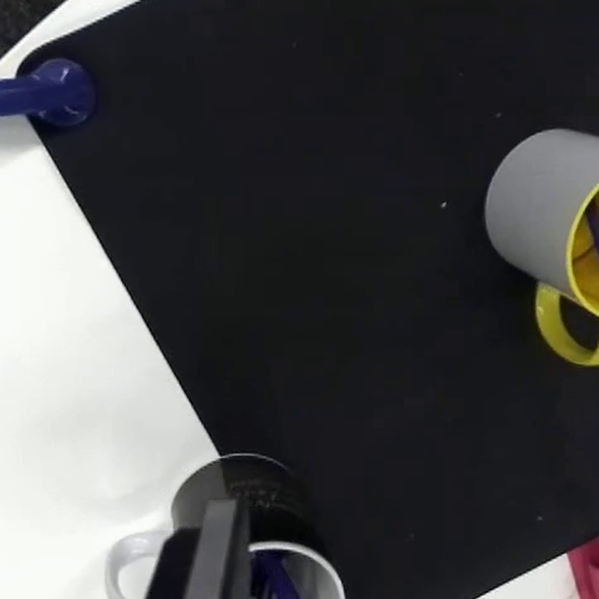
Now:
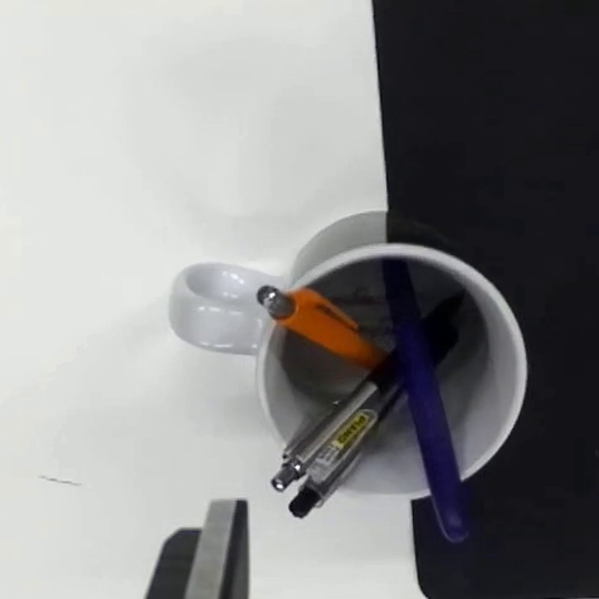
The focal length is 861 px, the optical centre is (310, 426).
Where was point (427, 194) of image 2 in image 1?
[240, 436]
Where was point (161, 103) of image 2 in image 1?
[44, 452]
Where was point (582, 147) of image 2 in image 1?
[327, 374]
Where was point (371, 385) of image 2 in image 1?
[252, 598]
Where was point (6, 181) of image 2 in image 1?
out of view
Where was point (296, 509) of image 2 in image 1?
out of view
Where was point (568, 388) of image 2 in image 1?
[377, 506]
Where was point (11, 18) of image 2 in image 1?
out of view
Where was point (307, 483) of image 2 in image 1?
out of view
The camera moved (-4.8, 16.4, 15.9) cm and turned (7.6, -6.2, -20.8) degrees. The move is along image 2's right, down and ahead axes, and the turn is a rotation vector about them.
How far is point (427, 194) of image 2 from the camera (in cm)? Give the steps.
Same point in image 1: (240, 436)
Lens distortion: small
Corrected for the turn = (240, 436) rotated by (-7.6, 6.2, 20.8) degrees = (312, 539)
Disparity in y = 539 - 194 = 345 px
Pixels from centre = 539 - 426 = 113 px
Depth = (focal length * move down - pixels from centre * move ahead) / disparity = (861 * 16.4 - 113 * 15.9) / 345 = (14120.4 - 1796.7) / 345 = 12323.7 / 345 = 35.7 cm
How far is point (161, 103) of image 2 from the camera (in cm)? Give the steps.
Same point in image 1: (44, 452)
Lens distortion: small
Corrected for the turn = (44, 452) rotated by (-7.6, 6.2, 20.8) degrees = (128, 485)
Disparity in y = 485 - 103 = 382 px
Pixels from centre = 485 - 426 = 59 px
Depth = (focal length * move down - pixels from centre * move ahead) / disparity = (861 * 16.4 - 59 * 15.9) / 382 = (14120.4 - 938.1) / 382 = 13182.3 / 382 = 34.5 cm
